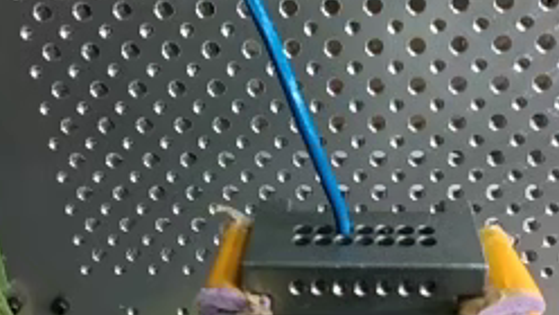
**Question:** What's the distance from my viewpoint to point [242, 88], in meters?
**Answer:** 0.342

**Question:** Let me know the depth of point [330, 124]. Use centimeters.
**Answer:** 34.3

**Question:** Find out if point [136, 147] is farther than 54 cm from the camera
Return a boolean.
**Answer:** False

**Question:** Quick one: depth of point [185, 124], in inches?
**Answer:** 14.2

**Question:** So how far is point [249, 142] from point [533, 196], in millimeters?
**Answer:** 151

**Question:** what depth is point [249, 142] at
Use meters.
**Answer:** 0.358

